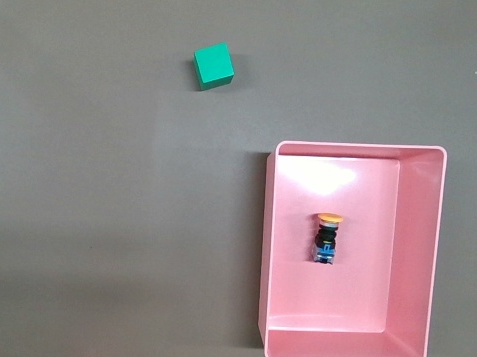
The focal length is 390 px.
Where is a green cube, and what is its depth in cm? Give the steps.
Pixel: (213, 63)
Edges: (196, 70), (231, 62)
Size in pixels = √((231 − 196)² + (70 − 62)²) = 36 px
Actual size ≈ 5.3 cm
Depth = focal length × actual size / size in pixels = 390 × 5.3 / 36 = 57.4 cm
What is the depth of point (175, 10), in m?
0.612
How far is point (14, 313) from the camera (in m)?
0.672
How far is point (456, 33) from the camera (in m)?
0.613
